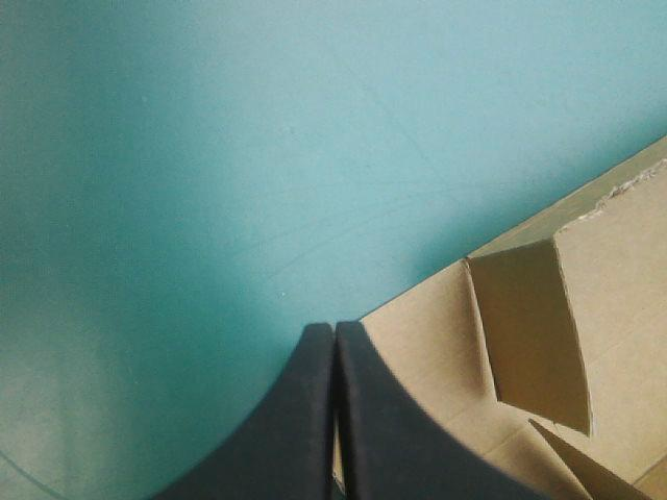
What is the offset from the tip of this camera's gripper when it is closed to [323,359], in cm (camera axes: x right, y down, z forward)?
(-0.3, -0.6, -2.3)

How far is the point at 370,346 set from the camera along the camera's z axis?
0.330ft

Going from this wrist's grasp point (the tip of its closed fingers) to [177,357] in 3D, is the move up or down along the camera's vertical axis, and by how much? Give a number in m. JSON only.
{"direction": "down", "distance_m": 0.045}

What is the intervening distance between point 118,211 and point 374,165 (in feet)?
0.520

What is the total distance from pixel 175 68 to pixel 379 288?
0.186 m

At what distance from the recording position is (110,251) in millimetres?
299

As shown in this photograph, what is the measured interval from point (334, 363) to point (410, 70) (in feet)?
0.931

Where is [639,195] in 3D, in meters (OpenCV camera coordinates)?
(0.210, -0.020, 0.353)

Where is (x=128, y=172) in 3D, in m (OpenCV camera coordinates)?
(-0.119, -0.031, 0.306)

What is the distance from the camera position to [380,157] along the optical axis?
1.095 feet

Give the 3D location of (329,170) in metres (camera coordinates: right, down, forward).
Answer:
(0.000, -0.035, 0.327)

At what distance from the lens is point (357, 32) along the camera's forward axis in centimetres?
34.2

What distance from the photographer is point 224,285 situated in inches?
12.12

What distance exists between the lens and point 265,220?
31.6 centimetres

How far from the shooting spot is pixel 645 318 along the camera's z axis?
13.52 inches

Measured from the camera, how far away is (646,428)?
334mm

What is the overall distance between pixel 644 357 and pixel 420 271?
0.158 metres

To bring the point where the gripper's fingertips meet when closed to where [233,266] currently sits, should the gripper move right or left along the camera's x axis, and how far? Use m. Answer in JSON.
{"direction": "left", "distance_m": 0.059}

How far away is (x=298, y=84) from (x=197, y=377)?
19.0cm

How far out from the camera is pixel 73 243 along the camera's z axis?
0.296m

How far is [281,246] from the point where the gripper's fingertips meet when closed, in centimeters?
19.9

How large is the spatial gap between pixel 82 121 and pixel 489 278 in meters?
0.256
